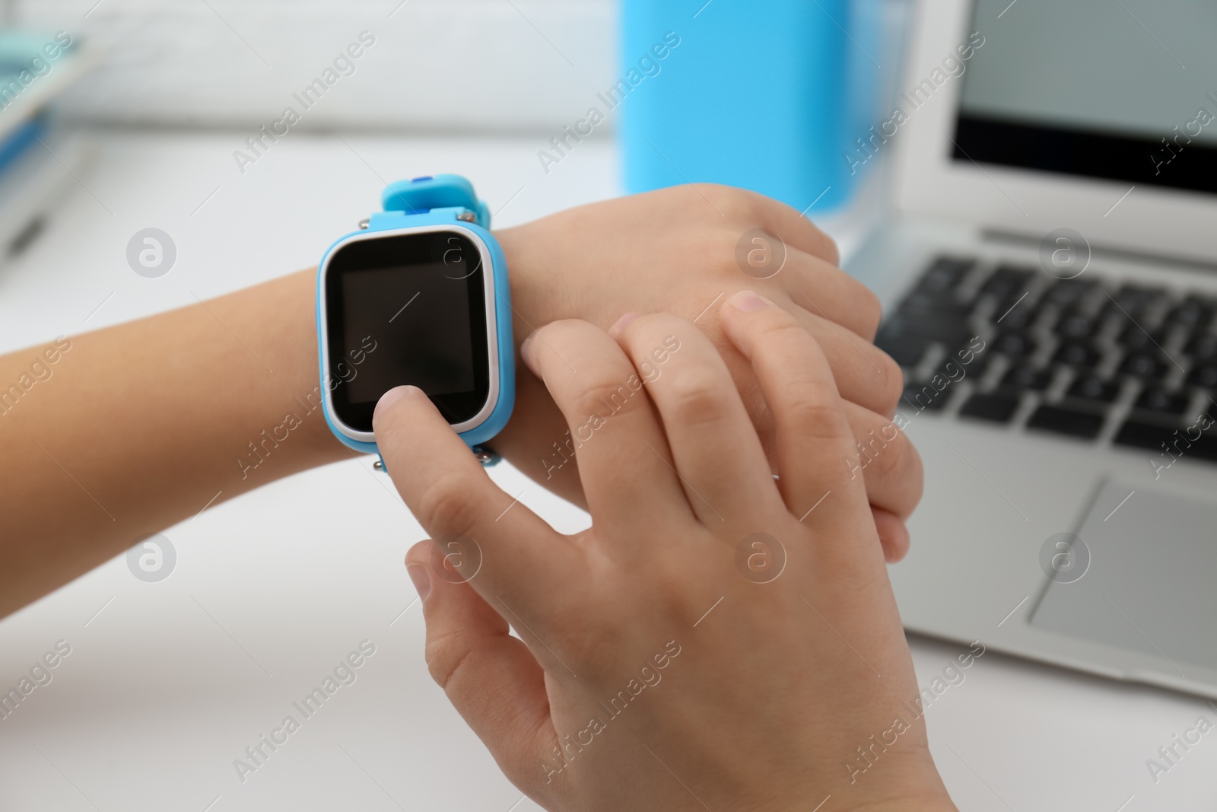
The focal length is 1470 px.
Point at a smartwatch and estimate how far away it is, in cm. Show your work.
Location: (417, 314)
Edge pixels: (377, 453), (429, 178)
Apparent size = sqrt((429 - 377)^2 + (453 - 178)^2) = 280 px
Physical size: about 5.5 cm
Distance = focal length * physical size / apparent size = 1470 * 5.5 / 280 = 28.9 cm
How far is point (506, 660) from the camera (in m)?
0.258
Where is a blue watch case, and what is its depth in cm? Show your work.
Location: (421, 219)
Edge pixels: (431, 178), (470, 446)
Apparent size = sqrt((470 - 431)^2 + (446 - 178)^2) = 271 px
Physical size: about 5.4 cm
Distance = focal length * physical size / apparent size = 1470 * 5.4 / 271 = 29.3 cm
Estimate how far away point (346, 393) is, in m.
0.287
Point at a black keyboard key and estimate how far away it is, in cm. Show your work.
Location: (1066, 421)
Edge pixels: (1030, 418), (1101, 425)
Apparent size = sqrt((1101 - 1030)^2 + (425 - 418)^2) = 71 px
Physical size: about 1.6 cm
Distance = focal length * physical size / apparent size = 1470 * 1.6 / 71 = 33.1 cm
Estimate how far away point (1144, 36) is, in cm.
37.0
